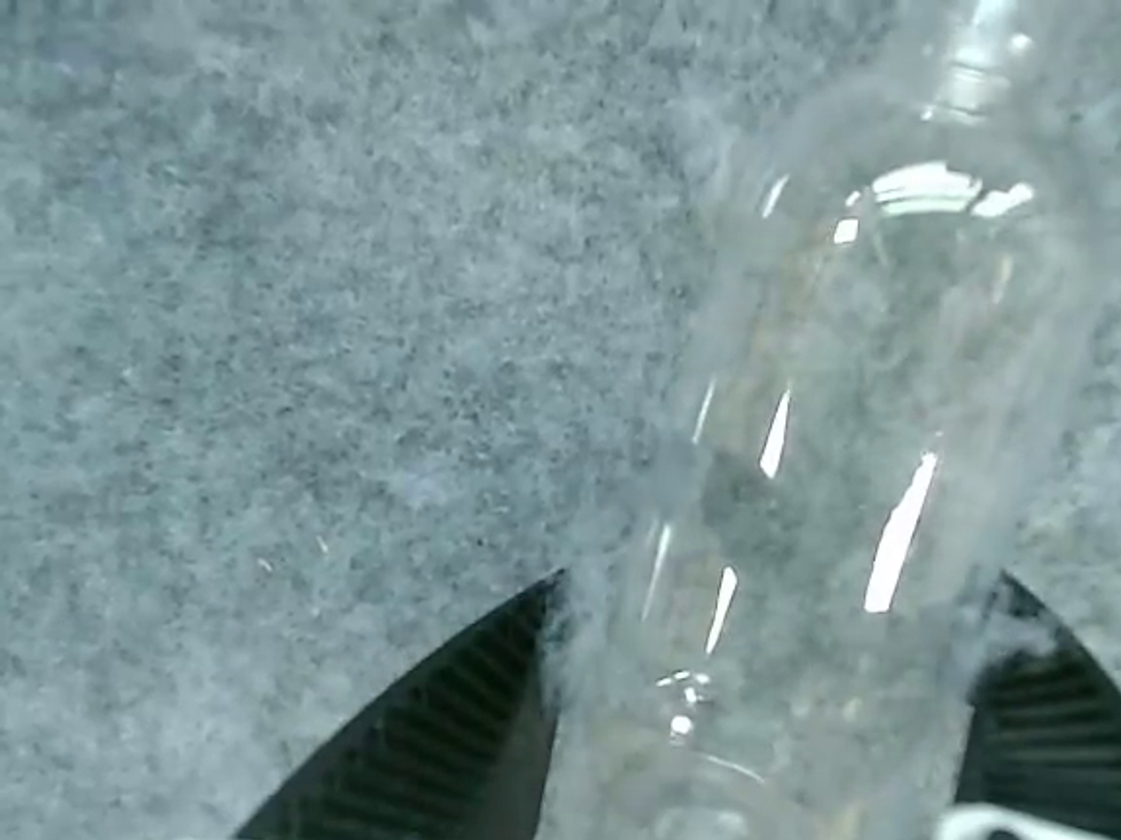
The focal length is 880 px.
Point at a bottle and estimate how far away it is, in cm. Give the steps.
Location: (886, 355)
Endpoints: (672, 412), (1016, 514)
Apparent size = √((1016 - 672)² + (514 - 412)²) = 359 px
Physical size ≈ 4.8 cm
Distance from the camera = focal length · physical size / apparent size = 880 · 4.8 / 359 = 11.8 cm
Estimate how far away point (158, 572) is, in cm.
13.5
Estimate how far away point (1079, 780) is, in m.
0.09
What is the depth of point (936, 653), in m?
0.12
